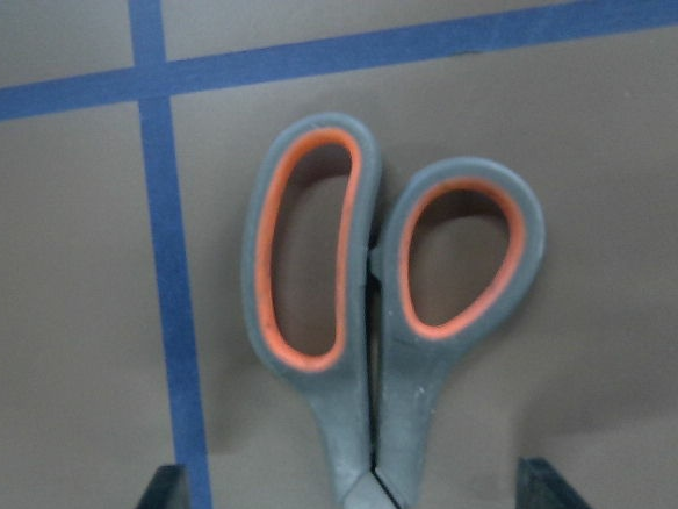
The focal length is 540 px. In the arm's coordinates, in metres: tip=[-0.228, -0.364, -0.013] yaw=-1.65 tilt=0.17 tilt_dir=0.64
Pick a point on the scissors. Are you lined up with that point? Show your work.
Scissors: pixel (355, 401)
Going straight down, the gripper lands at: (349, 474)
Error right in the image ≈ 0.003 m
Error up in the image ≈ 0.025 m
Image right, in the arm's axes = (cos(yaw), sin(yaw)) = (cos(-1.65), sin(-1.65)) = (-0.079, -0.997)
Image up, in the arm's axes = (-sin(yaw), cos(yaw)) = (0.997, -0.079)
Move = error right · image right + error up · image up = 0.003 · (-0.079, -0.997) + 0.025 · (0.997, -0.079) = (0.025, -0.005) m
Goal = tip + move = (-0.228, -0.364) + (0.025, -0.005) = (-0.203, -0.369) m
Length of the move = √(0.025² + (-0.005)²) = 0.025 m
Lined up (within 0.02 m)? 0.025 ≥ 0.02, so no
